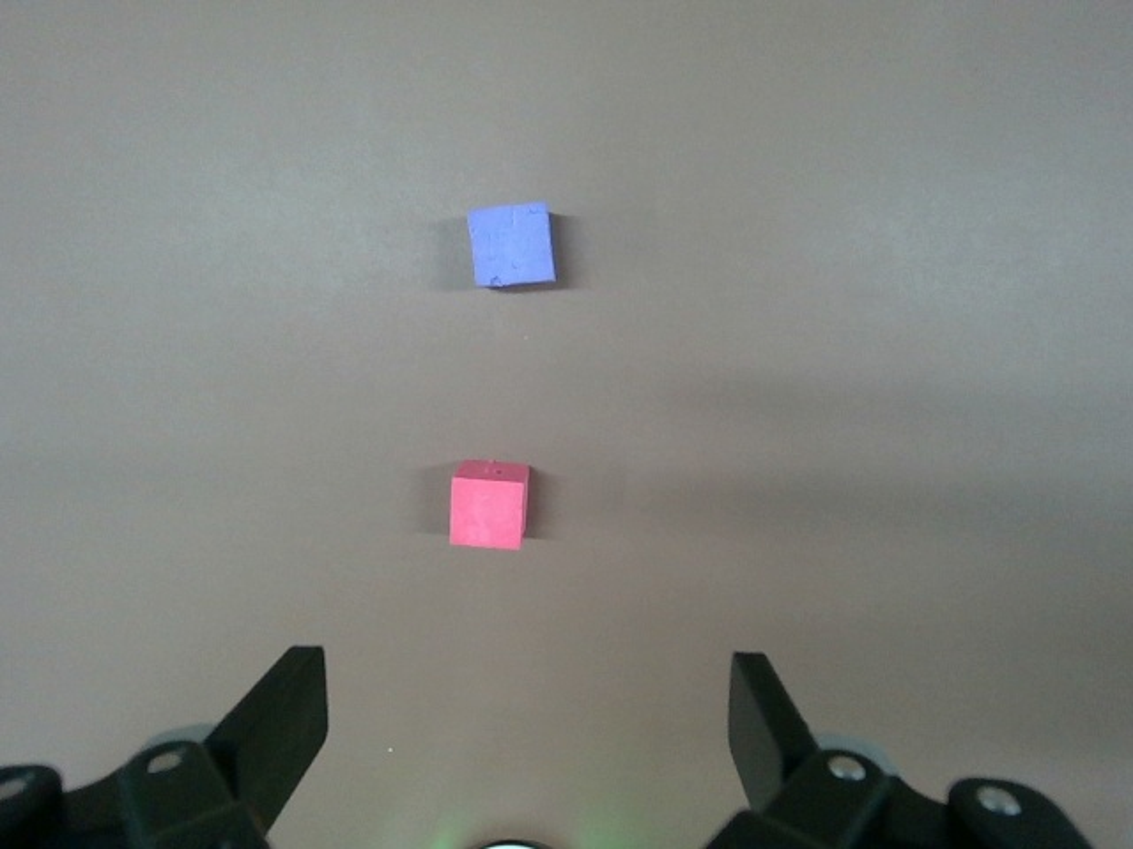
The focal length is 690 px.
A grasp on the purple-blue cube located at (514, 255) requires a jaw opening of about 6.0 cm.
The width of the pinkish-red cube located at (489, 490) is 6.0 cm.
The direct distance between the purple-blue cube located at (514, 255) and the pinkish-red cube located at (489, 490) works out to 19.0 cm.
The z-distance from the camera to the pinkish-red cube located at (489, 490) is 56.8 cm.
